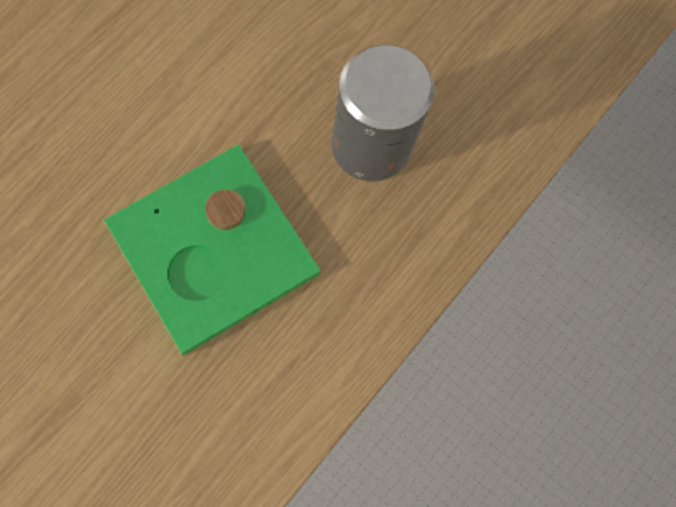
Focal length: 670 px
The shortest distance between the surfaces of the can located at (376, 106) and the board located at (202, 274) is 7 cm.
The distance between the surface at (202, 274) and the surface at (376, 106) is 21 cm.
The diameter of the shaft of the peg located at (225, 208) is 3 cm.
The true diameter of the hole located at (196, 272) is 5 cm.
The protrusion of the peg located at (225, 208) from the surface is 1 cm.
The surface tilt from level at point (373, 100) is 0°.
